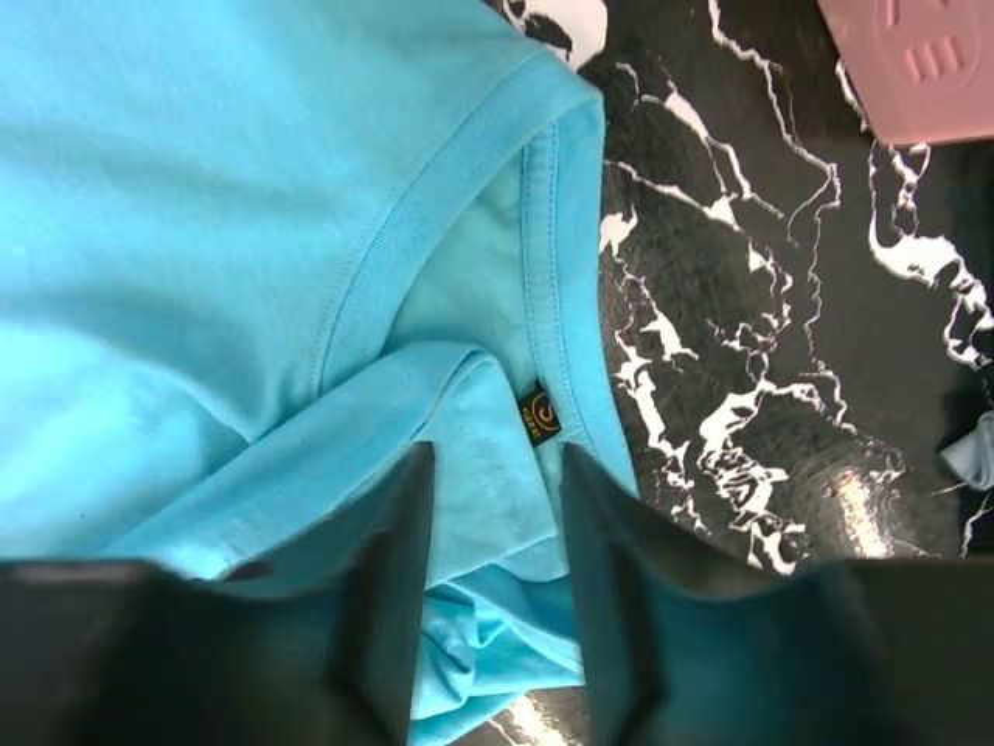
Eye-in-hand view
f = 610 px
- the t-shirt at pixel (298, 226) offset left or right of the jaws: 5.7 centimeters to the left.
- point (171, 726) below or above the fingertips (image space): Below.
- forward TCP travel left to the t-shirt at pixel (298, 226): 6.5 centimeters.
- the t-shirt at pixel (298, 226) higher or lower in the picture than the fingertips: Higher.
